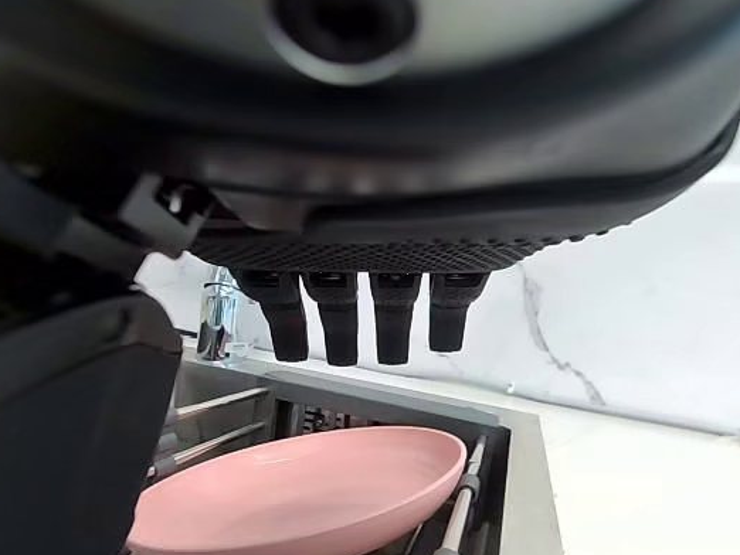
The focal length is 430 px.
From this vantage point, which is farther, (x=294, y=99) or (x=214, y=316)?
(x=214, y=316)

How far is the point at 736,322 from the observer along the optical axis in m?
0.42

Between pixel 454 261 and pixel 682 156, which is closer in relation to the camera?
pixel 682 156

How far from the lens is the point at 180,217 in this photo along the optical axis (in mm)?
68

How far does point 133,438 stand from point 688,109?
9.4 cm

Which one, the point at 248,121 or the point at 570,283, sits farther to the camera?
the point at 570,283

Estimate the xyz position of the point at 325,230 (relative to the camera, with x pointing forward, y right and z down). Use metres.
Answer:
(0.071, -0.007, -0.008)

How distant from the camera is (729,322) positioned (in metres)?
0.42

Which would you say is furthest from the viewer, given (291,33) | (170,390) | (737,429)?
(737,429)

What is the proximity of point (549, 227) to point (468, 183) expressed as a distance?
18mm

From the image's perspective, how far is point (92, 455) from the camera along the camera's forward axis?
0.07m

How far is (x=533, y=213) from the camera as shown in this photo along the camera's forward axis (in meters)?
0.07

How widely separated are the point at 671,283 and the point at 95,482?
52.1 cm

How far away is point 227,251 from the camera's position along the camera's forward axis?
0.09m

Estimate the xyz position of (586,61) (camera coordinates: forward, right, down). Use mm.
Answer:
(49, 24, -24)

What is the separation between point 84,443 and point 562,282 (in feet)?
1.62

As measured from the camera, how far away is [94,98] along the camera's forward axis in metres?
0.05

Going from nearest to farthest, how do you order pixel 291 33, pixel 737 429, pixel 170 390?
1. pixel 291 33
2. pixel 170 390
3. pixel 737 429

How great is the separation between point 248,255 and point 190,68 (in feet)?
0.14

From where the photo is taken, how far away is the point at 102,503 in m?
0.07

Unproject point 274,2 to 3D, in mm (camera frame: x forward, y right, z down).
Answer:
(46, -9, -27)

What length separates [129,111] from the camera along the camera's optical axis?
0.171 ft

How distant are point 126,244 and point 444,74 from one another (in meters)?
0.05
